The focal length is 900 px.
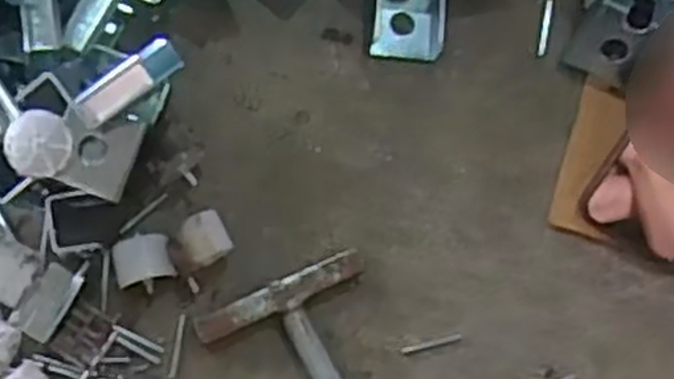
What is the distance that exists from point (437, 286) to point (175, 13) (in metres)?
0.231

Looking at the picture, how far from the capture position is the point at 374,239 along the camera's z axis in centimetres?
55.3

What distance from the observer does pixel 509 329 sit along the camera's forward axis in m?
0.561

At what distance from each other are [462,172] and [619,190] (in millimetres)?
90

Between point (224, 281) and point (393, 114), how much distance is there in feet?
0.488

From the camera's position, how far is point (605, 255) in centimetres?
57.8

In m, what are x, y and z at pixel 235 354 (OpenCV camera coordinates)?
(-0.060, 0.097, 0.523)

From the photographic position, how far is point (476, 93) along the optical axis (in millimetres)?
592

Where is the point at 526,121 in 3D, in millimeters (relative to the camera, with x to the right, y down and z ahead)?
(116, -41, 594)

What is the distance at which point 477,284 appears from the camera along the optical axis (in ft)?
1.849

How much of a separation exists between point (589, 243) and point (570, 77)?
0.349 feet

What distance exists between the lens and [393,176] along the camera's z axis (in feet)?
1.861

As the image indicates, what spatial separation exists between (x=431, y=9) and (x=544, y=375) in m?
0.236

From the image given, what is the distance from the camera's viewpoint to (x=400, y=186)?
0.566 m

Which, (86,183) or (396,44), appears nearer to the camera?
(86,183)

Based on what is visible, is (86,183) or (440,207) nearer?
(86,183)

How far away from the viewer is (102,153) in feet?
1.592

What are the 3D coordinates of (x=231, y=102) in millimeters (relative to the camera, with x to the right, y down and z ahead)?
(-66, -53, 560)

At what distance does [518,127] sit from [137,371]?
28.2 centimetres

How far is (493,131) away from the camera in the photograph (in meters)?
0.589
